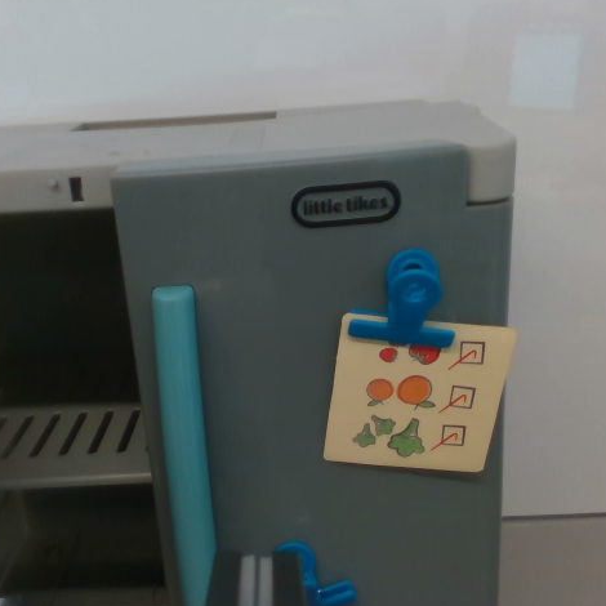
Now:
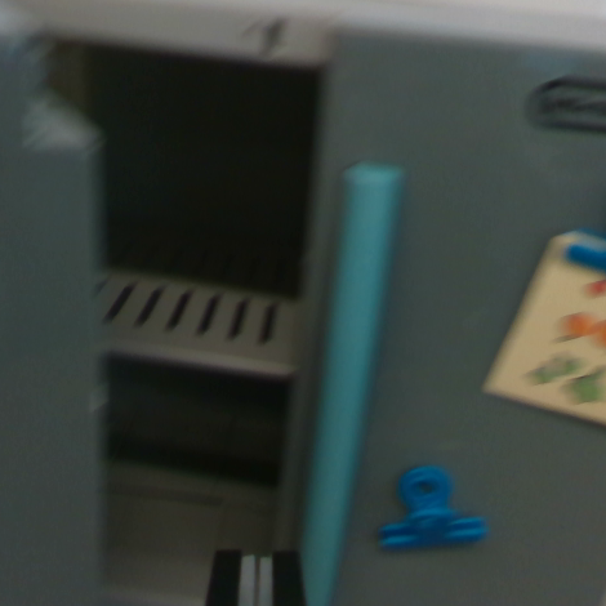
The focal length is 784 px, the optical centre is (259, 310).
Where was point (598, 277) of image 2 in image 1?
[384, 345]
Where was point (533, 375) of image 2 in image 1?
[360, 438]
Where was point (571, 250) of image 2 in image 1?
[353, 328]
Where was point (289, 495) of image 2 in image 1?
[177, 593]
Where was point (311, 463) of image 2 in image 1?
[181, 559]
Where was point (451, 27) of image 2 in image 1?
[212, 160]
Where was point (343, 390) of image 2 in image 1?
[189, 486]
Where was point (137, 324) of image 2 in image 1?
[31, 455]
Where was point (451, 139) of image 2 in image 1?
[232, 252]
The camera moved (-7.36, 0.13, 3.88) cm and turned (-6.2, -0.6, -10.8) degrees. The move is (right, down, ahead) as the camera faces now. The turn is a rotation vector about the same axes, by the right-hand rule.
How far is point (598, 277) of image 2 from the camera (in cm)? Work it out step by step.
Match in image 1: (384, 345)
Lens distortion: small
With the camera's turn undone = (384, 345) rotated by (6.2, 0.6, 10.8) degrees = (392, 284)
Disparity in x = 392 - 598 = -206 px
Pixels from centre = 392 - 259 = 133 px
Depth = (focal length * move right - pixels from centre * move ahead) / disparity = (784 * (-7.36) - 133 * 3.88) / (-206) = (-5770.24 - 516.04) / (-206) = -6286.28 / (-206) = 30.5 cm
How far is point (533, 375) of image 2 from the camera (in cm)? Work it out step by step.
Match in image 1: (360, 438)
Lens distortion: small
With the camera's turn undone = (360, 438) rotated by (6.2, 0.6, 10.8) degrees = (349, 370)
Disparity in x = 349 - 533 = -184 px
Pixels from centre = 349 - 259 = 90 px
Depth = (focal length * move right - pixels from centre * move ahead) / disparity = (784 * (-7.36) - 90 * 3.88) / (-184) = (-5770.24 - 349.2) / (-184) = -6119.44 / (-184) = 33.3 cm
